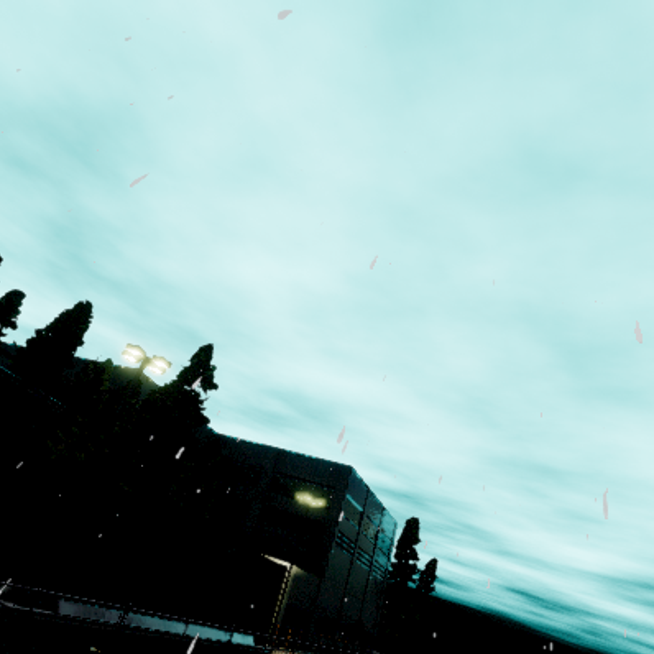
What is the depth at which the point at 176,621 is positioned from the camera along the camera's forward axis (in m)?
15.7

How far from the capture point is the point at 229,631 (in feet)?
60.3

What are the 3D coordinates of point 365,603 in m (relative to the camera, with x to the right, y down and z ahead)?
(4.02, 30.83, 63.71)

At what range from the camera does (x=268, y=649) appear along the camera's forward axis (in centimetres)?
2077

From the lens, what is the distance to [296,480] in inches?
2178

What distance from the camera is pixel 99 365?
44138 mm

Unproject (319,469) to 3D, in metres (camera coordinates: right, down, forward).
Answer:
(-0.96, 14.26, 55.14)

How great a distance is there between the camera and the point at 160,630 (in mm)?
14793

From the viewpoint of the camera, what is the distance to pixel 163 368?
24.6 metres

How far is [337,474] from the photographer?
54382 mm

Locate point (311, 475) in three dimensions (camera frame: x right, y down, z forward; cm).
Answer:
(-178, 1487, 5503)

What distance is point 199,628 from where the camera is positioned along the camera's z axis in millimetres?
16717
